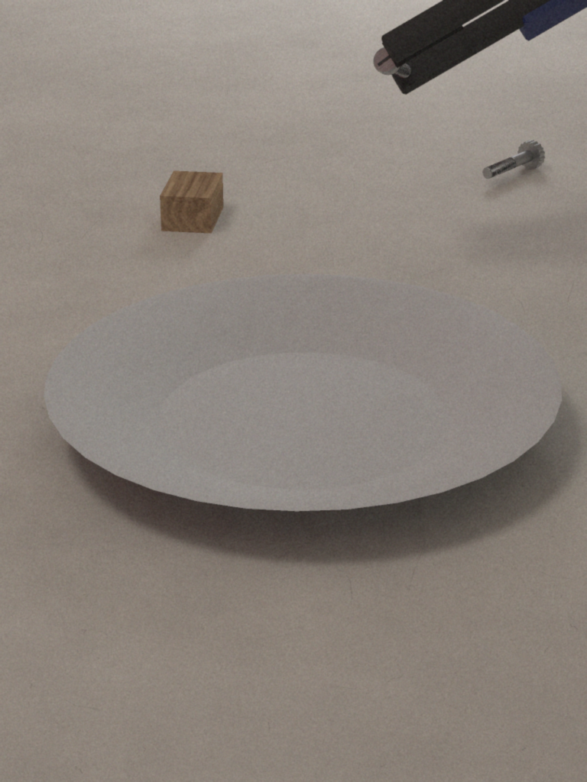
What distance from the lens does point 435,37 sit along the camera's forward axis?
0.757m

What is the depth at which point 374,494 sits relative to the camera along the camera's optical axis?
23.90 inches

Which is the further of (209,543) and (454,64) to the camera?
(454,64)

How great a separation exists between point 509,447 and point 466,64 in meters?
0.495

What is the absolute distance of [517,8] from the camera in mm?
789

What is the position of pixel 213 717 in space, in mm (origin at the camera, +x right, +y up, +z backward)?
(-23, -94, -525)

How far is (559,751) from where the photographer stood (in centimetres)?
51.0

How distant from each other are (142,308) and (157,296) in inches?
0.44

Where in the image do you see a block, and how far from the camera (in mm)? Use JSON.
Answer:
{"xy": [192, 201], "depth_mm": 841}

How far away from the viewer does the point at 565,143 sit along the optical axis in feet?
3.124

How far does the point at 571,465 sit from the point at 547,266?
17.8 cm

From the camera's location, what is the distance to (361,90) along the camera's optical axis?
103.3 centimetres

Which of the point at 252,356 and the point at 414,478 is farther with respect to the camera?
the point at 252,356

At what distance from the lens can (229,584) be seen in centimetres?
58.6

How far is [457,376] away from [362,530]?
0.105 meters

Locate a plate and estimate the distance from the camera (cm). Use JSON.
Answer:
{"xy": [303, 392], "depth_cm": 69.6}

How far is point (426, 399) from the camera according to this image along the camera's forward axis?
0.690m

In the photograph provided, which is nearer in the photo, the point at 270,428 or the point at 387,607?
the point at 387,607

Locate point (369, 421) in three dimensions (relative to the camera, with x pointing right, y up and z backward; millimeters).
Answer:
(28, -11, -675)
